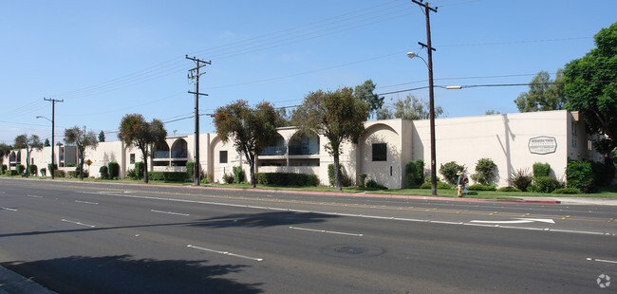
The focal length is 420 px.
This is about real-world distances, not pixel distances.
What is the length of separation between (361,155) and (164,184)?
72.5 ft

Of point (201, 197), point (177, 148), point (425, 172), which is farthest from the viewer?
point (177, 148)

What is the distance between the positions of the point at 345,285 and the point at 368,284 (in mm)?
366

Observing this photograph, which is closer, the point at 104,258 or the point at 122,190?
the point at 104,258

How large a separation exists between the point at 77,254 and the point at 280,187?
27612mm

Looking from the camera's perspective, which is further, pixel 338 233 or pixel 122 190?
pixel 122 190

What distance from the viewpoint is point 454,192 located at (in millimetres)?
27359

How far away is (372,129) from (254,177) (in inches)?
455

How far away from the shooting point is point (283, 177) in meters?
38.7

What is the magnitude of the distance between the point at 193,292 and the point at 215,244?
3675 millimetres

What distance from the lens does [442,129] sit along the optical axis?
31875 millimetres

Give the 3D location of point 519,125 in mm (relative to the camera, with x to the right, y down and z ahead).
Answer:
(14484, -1465, 28516)

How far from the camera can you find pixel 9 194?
1093 inches

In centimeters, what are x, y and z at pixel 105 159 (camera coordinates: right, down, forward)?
(-3014, 191, 6184)

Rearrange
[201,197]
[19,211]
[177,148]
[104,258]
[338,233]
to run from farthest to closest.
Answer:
[177,148] → [201,197] → [19,211] → [338,233] → [104,258]

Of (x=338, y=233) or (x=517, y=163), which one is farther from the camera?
(x=517, y=163)

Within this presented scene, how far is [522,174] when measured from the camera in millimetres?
28234

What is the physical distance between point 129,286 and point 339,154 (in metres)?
29.6

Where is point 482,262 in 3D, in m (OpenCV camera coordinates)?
(3.12, 2.06, 7.44)

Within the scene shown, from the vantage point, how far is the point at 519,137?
2850cm

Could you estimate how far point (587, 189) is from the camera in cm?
2581

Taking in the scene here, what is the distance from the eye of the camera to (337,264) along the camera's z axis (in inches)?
296

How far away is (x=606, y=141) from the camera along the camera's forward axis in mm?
31328
